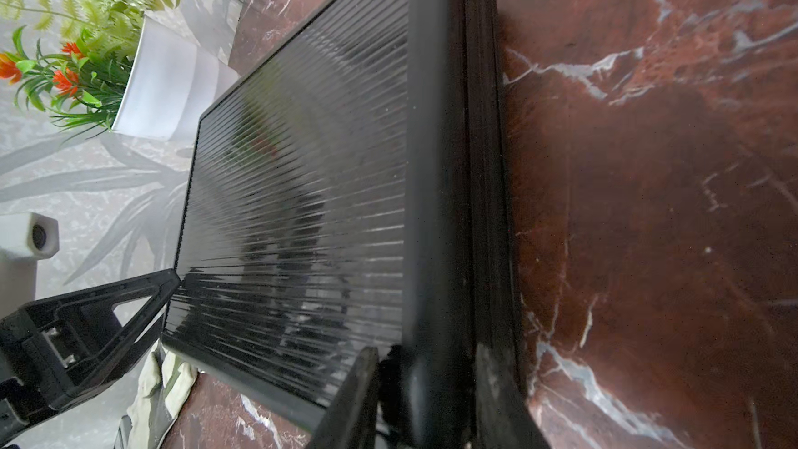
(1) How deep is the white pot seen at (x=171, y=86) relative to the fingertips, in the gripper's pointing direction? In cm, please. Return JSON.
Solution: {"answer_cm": 27.3}
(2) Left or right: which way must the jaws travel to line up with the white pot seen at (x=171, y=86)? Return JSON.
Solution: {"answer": "left"}
